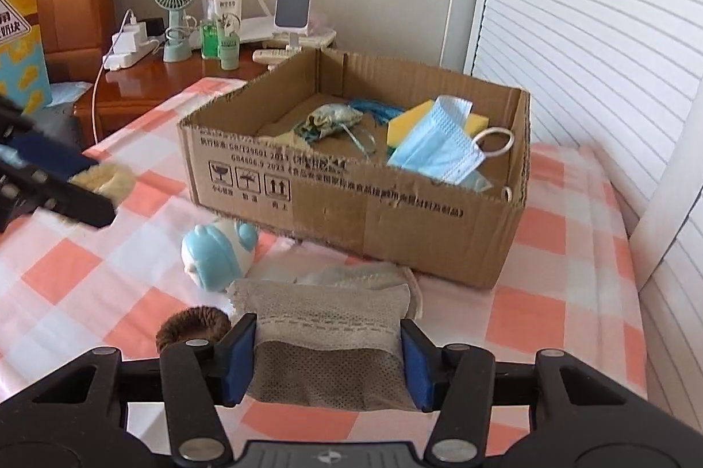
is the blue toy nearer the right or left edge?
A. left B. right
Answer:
A.
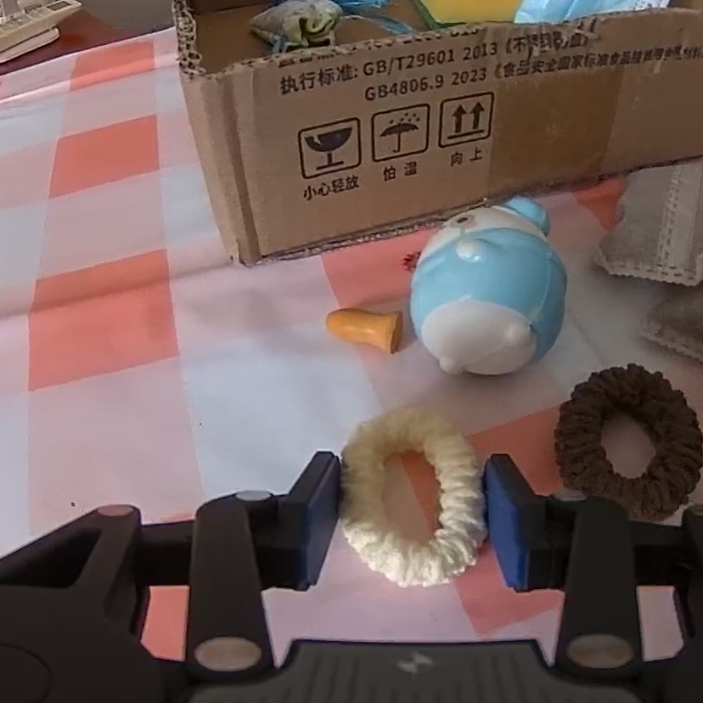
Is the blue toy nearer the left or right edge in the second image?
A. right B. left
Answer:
A.
